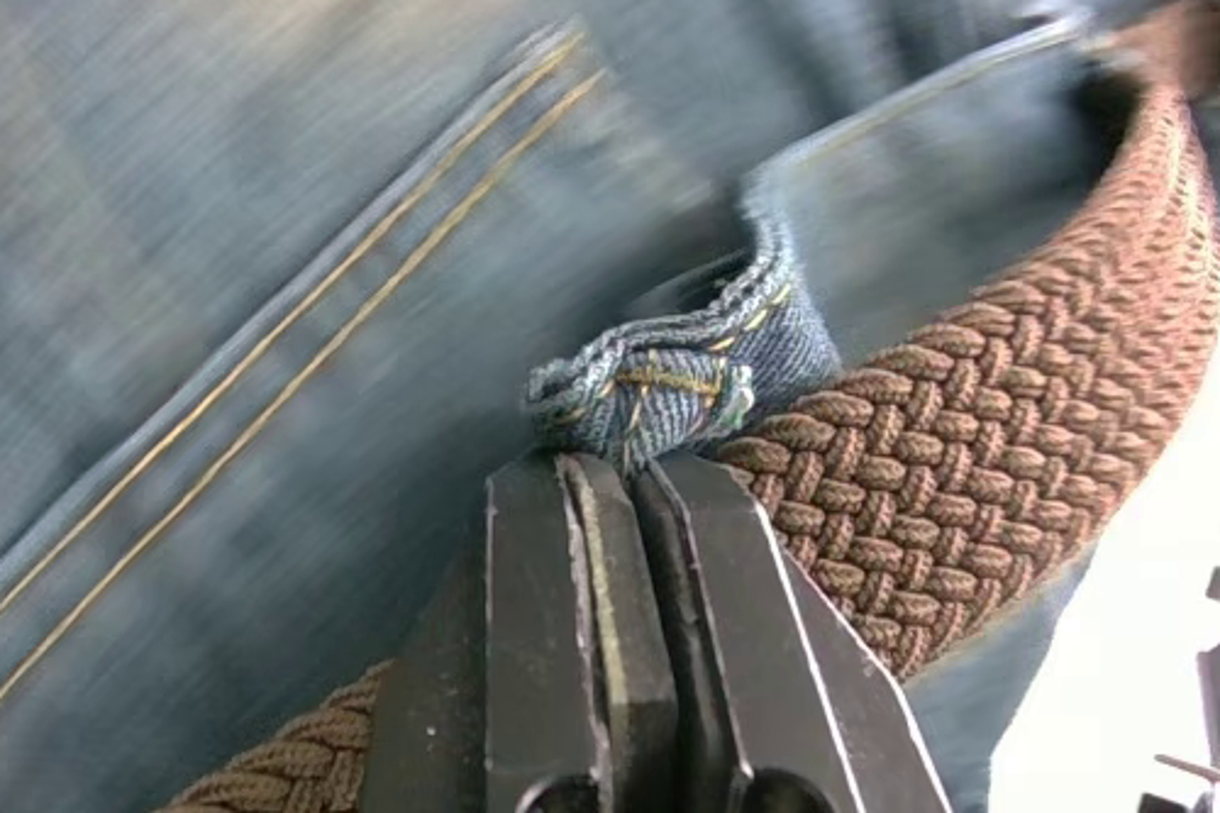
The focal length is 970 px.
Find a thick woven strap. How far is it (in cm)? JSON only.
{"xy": [957, 465], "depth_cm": 9.7}
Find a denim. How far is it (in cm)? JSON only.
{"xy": [203, 184], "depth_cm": 11.9}
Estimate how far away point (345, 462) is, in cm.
11.7
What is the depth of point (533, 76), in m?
0.140
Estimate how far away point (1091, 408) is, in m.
0.103
